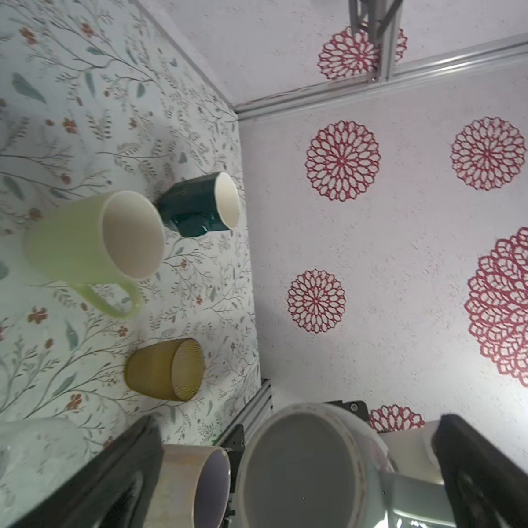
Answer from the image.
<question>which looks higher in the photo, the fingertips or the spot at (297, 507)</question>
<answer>The fingertips are higher in the photo.</answer>
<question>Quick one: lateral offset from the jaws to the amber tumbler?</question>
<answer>Just about 16.1 cm to the left.</answer>
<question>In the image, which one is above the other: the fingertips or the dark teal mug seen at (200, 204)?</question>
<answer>The dark teal mug seen at (200, 204) appears above the fingertips in the image.</answer>
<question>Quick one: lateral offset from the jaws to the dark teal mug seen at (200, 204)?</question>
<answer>Just about 14.6 cm to the left.</answer>
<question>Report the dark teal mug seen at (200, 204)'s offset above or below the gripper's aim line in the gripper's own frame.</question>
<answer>Shift 3.8 cm down.</answer>
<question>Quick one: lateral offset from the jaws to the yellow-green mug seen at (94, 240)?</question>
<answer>Just about 17.3 cm to the left.</answer>
